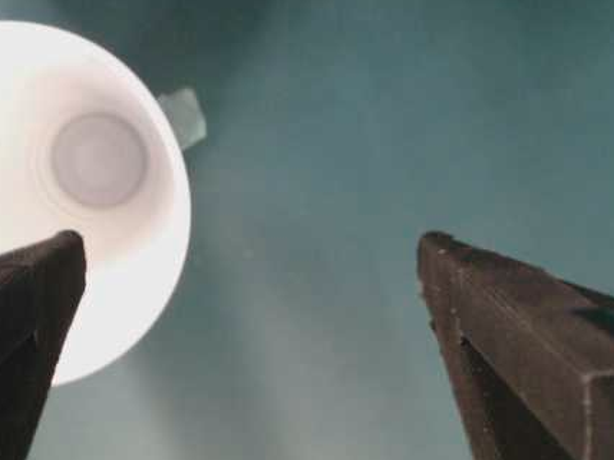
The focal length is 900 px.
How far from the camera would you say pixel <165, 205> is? 9.9 inches.
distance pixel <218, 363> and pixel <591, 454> 8.4 inches.
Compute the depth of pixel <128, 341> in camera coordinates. 7.7 inches.
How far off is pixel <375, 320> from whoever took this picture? 10.6 inches.
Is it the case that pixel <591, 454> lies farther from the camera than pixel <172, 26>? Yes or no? No.
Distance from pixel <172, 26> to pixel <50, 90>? 1.6 inches.
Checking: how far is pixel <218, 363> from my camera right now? 10.8 inches.
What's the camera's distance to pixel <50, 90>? 9.5 inches.
